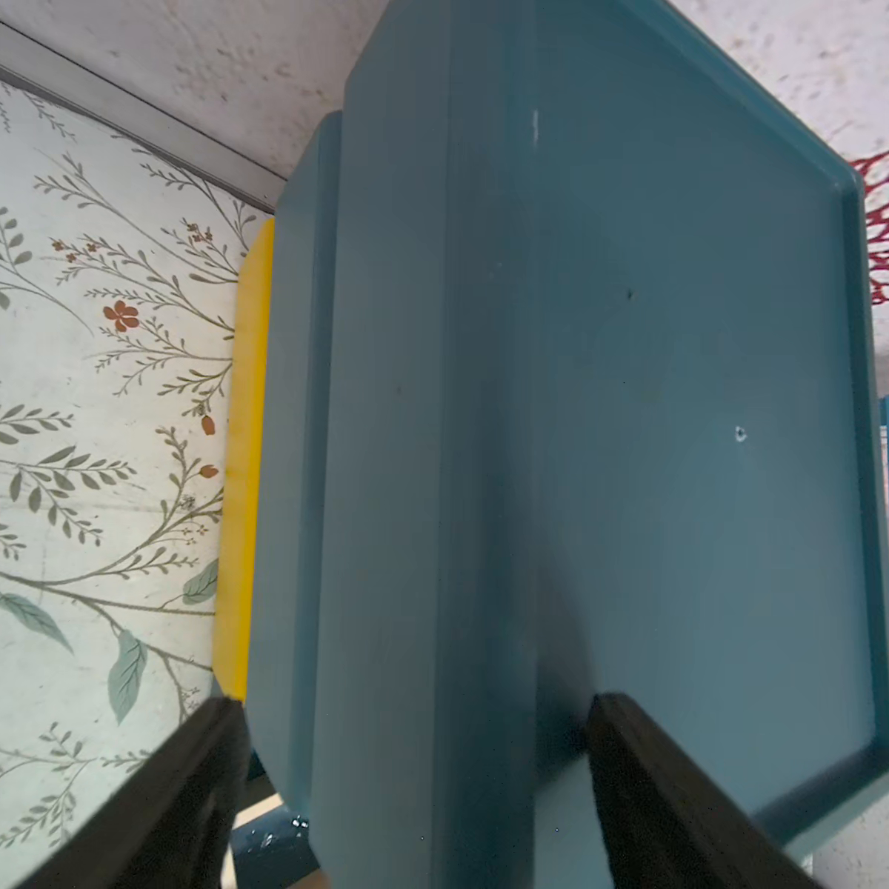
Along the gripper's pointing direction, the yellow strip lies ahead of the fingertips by 11.8 centimeters.
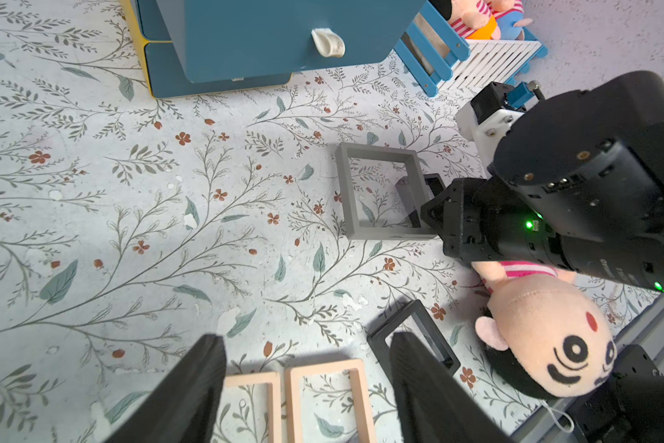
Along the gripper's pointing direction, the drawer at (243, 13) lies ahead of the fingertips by 11.8 centimeters.
